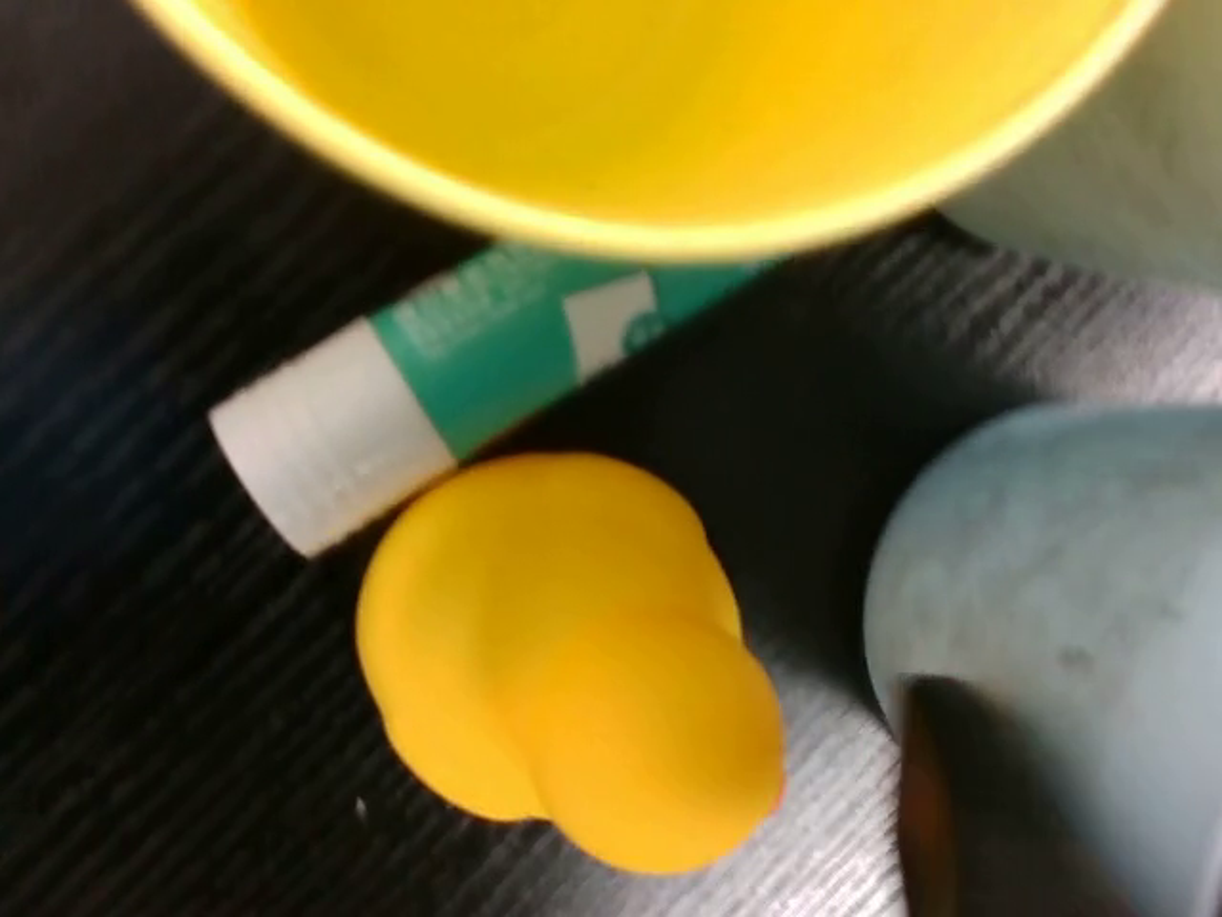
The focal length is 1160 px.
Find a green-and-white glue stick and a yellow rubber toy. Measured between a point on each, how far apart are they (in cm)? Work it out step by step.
Green-and-white glue stick: pixel (480, 365), depth ≈ 12.9 cm
Yellow rubber toy: pixel (575, 660), depth ≈ 12.0 cm
Difference across the image ≈ 3.3 cm
Depth difference = 12.9 − 12.0 = 0.9 cm
Total distance = √(difference across the image² + depth difference²) = √(3.3² + 0.9²) = 3.4 cm
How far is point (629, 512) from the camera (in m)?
0.13
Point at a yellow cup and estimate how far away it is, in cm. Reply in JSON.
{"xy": [650, 115], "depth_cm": 13.9}
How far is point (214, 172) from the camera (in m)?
0.14
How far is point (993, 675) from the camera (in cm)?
11.7
